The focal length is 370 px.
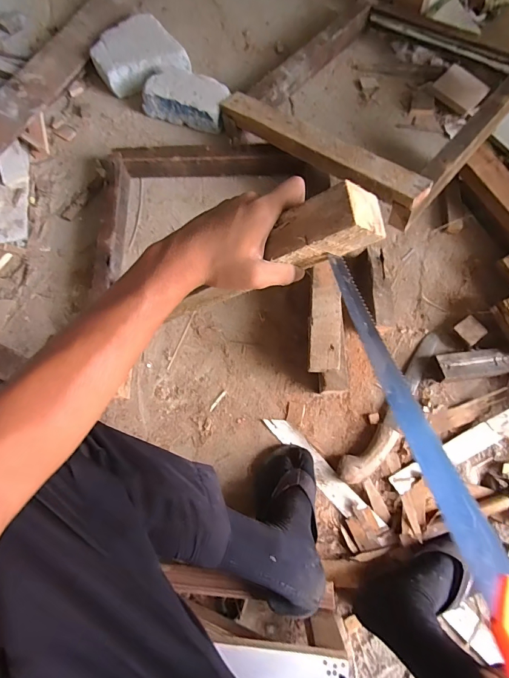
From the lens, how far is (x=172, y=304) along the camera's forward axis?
31.7 cm

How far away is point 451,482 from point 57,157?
105.4cm

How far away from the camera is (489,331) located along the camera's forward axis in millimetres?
732

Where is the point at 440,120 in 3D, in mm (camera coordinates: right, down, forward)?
(466, -546, 918)

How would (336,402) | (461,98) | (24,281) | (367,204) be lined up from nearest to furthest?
(367,204)
(336,402)
(24,281)
(461,98)

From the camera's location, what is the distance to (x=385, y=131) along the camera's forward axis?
92.8 centimetres

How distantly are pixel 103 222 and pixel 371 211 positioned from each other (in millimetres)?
650

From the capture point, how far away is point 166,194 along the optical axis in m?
0.884

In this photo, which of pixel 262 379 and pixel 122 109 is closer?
pixel 262 379

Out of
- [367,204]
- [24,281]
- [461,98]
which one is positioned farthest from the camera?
[461,98]

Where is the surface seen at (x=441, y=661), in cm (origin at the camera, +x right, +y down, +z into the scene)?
(25.6, 44.2, 50.2)

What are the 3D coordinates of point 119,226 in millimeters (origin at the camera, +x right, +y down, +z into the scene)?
(-289, -241, 787)

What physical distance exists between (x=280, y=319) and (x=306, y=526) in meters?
0.391

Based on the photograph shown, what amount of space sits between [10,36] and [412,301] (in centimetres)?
126.1

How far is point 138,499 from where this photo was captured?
0.461m

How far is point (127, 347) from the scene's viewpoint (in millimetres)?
309

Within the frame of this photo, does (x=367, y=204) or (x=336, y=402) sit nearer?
(x=367, y=204)

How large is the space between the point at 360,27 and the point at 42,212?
37.32 inches

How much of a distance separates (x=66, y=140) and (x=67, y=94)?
133 millimetres

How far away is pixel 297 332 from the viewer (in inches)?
30.11

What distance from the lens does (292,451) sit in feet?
2.220

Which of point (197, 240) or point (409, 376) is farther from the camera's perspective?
point (409, 376)

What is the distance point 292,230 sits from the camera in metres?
0.310
